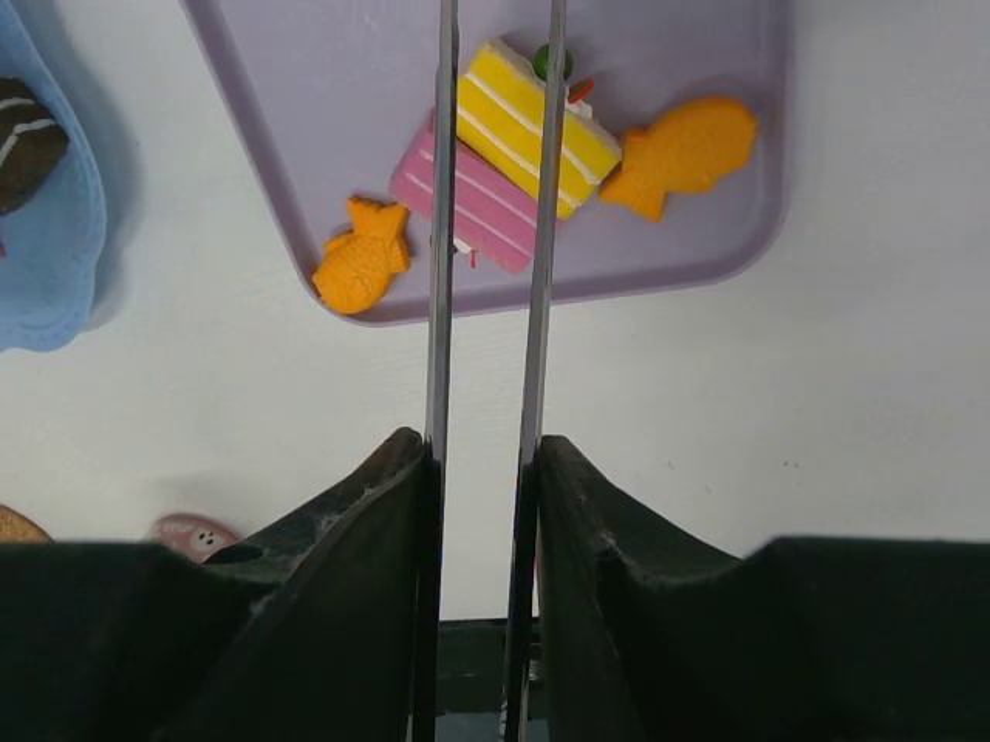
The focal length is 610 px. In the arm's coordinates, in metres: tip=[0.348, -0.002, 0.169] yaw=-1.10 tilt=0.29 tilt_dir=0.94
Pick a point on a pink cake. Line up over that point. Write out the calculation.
Pink cake: at (492, 212)
Where the gripper would land: (525, 241)
Error right in the image ≈ -0.013 m
Error up in the image ≈ 0.012 m
Image right, in the arm's axes = (cos(yaw), sin(yaw)) = (cos(-1.10), sin(-1.10)) = (0.454, -0.891)
Image up, in the arm's axes = (-sin(yaw), cos(yaw)) = (0.891, 0.454)
Move = error right × image right + error up × image up = -0.013 × (0.454, -0.891) + 0.012 × (0.891, 0.454) = (0.005, 0.017) m
Goal = tip + move = (0.348, -0.002) + (0.005, 0.017) = (0.353, 0.015) m
Length of the move = √(0.005² + 0.017²) = 0.018 m
Lined up before moving (within 0.02 m)? 0.018 < 0.02, so yes
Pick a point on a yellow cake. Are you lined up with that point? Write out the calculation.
Yellow cake: at (500, 91)
Where the gripper would land: (525, 241)
Error right in the image ≈ -0.011 m
Error up in the image ≈ 0.057 m
Image right, in the arm's axes = (cos(yaw), sin(yaw)) = (cos(-1.10), sin(-1.10)) = (0.454, -0.891)
Image up, in the arm's axes = (-sin(yaw), cos(yaw)) = (0.891, 0.454)
Move = error right × image right + error up × image up = -0.011 × (0.454, -0.891) + 0.057 × (0.891, 0.454) = (0.046, 0.036) m
Goal = tip + move = (0.348, -0.002) + (0.046, 0.036) = (0.394, 0.034) m
Length of the move = √(0.046² + 0.036²) = 0.058 m
Lined up (within 0.02 m)? 0.058 ≥ 0.02, so no
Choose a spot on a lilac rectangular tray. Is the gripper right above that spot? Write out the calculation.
Lilac rectangular tray: at (325, 81)
Where the gripper would land: (525, 241)
Error right in the image ≈ -0.087 m
Error up in the image ≈ 0.053 m
Image right, in the arm's axes = (cos(yaw), sin(yaw)) = (cos(-1.10), sin(-1.10)) = (0.454, -0.891)
Image up, in the arm's axes = (-sin(yaw), cos(yaw)) = (0.891, 0.454)
Move = error right × image right + error up × image up = -0.087 × (0.454, -0.891) + 0.053 × (0.891, 0.454) = (0.008, 0.102) m
Goal = tip + move = (0.348, -0.002) + (0.008, 0.102) = (0.356, 0.100) m
Length of the move = √(0.008² + 0.102²) = 0.102 m
Lined up (within 0.02 m)? 0.102 ≥ 0.02, so no
